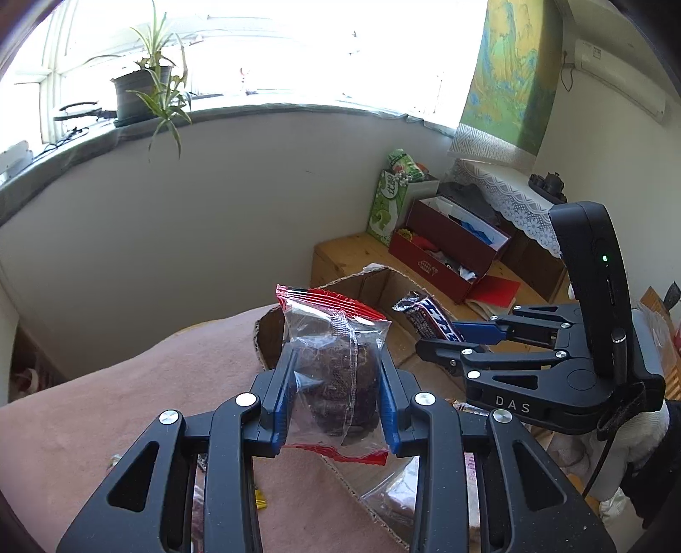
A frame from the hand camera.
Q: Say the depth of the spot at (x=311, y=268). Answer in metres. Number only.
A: 0.892
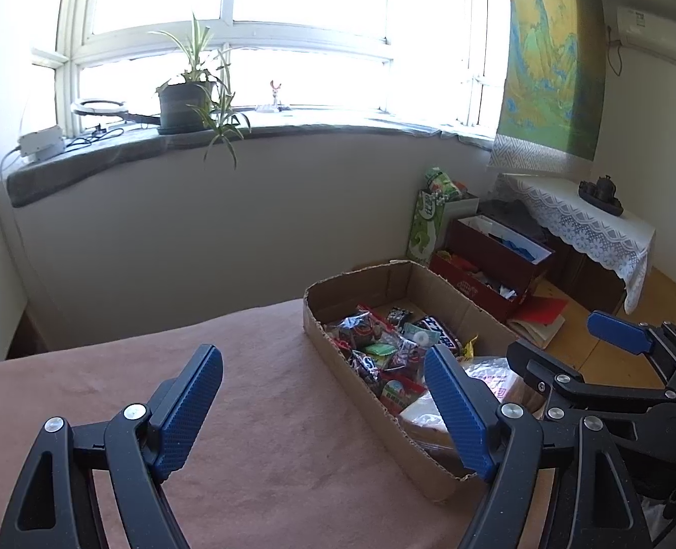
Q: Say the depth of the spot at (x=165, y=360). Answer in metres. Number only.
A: 0.308
